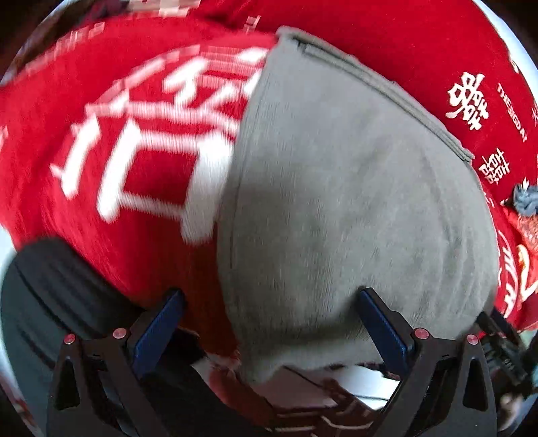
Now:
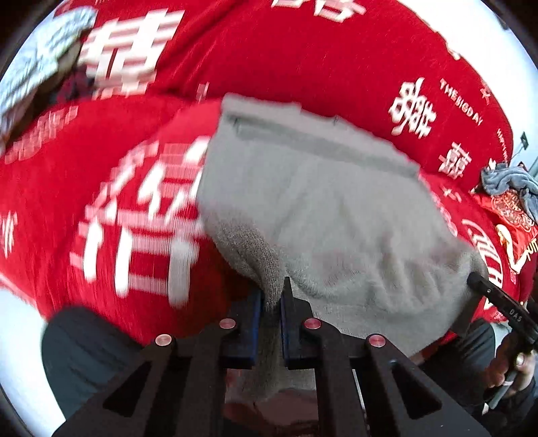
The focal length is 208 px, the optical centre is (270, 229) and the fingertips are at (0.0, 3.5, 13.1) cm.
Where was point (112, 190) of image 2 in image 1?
[129, 82]
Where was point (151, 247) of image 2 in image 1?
[169, 145]
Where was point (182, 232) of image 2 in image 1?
[227, 128]
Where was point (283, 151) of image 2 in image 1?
[353, 85]
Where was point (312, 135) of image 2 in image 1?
[382, 83]
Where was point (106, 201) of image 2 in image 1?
[116, 94]
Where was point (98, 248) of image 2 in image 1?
[86, 151]
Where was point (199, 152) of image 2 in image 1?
[255, 57]
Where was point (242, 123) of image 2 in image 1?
[308, 46]
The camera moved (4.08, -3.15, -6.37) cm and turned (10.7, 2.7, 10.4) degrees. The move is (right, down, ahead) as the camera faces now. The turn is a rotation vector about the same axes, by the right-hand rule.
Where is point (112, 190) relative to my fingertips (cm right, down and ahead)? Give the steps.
Match in image 1: (129, 82)
Lens distortion: too large to triangulate
Depth ≈ 18.6 cm
Right of the camera ≈ -18.4 cm
Down from the camera ≈ -4.5 cm
Offset = (right, down, depth) - fingertips = (-18.4, -4.5, 18.6) - (0.0, 3.5, 13.1) = (-18.4, -8.0, 5.5) cm
If I closed now, would that point be between the fingertips? no
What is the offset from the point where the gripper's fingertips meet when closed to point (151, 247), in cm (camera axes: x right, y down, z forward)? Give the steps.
Match in image 1: (169, 145)
Lens distortion: too large to triangulate
Depth ≈ 16.1 cm
Right of the camera ≈ -10.5 cm
Down from the camera ≈ 1.6 cm
Offset = (right, down, depth) - fingertips = (-10.5, 1.6, 16.1) - (0.0, 3.5, 13.1) = (-10.5, -1.9, 3.0) cm
If I closed now, would that point be between the fingertips? no
